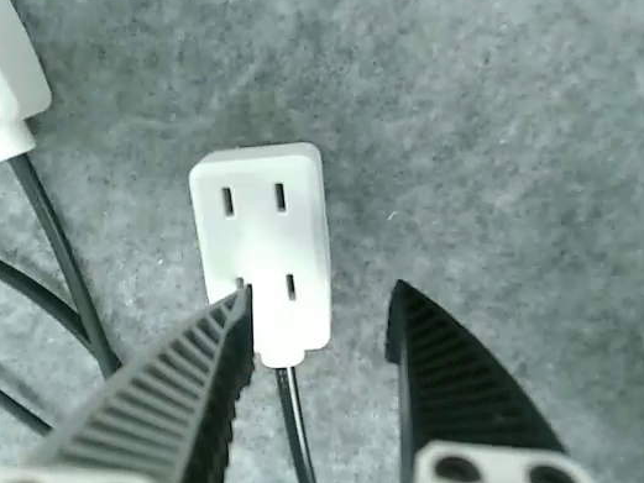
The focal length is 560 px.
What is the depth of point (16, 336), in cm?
17.5
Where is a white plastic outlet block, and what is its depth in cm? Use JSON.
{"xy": [258, 224], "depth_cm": 14.3}
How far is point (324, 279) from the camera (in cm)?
14.8
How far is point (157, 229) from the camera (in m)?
0.16
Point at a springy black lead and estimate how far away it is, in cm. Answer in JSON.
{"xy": [293, 440], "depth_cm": 17.9}
